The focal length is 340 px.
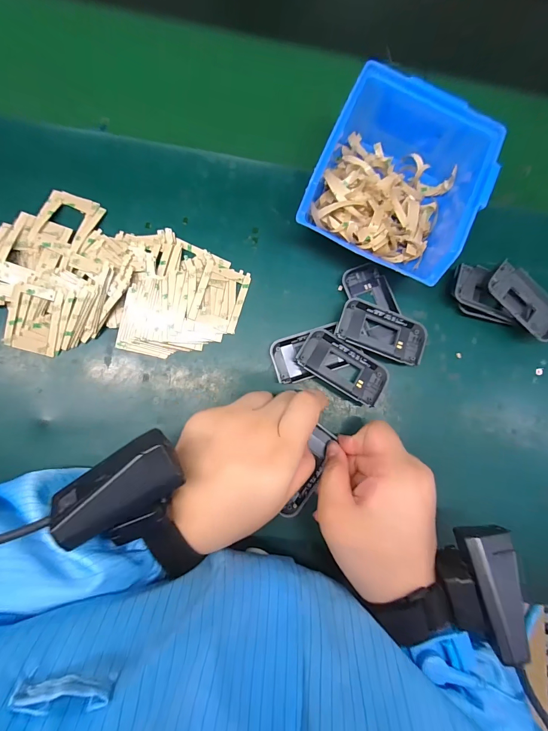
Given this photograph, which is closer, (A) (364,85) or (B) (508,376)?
(A) (364,85)

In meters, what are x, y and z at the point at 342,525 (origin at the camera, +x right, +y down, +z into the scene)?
(0.045, 0.105, 0.223)

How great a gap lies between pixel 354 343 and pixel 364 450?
87 mm

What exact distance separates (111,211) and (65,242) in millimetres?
45

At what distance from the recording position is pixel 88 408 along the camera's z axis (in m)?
0.27

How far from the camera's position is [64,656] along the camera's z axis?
14.3 cm

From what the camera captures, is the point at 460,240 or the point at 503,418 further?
the point at 503,418

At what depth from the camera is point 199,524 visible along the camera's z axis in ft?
0.69

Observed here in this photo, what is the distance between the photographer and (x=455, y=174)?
30.0cm

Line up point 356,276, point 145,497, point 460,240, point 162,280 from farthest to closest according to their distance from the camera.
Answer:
point 356,276
point 162,280
point 460,240
point 145,497

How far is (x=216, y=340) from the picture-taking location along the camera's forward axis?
11.20 inches

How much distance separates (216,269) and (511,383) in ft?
0.93

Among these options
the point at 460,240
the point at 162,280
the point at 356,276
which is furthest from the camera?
the point at 356,276

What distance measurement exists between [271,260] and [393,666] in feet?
0.96

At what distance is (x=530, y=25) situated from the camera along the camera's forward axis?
29.36 inches

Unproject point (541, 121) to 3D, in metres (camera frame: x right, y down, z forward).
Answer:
(0.291, -0.266, 0.366)

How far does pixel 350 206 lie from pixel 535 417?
25.1cm

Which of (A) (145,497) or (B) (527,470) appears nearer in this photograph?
(A) (145,497)

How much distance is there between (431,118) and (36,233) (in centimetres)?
33.0

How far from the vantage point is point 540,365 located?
309 mm

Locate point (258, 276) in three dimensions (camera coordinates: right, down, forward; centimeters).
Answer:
(-1.3, -7.7, 29.2)

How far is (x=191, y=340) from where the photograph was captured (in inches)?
10.92

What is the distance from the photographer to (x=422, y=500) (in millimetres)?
225
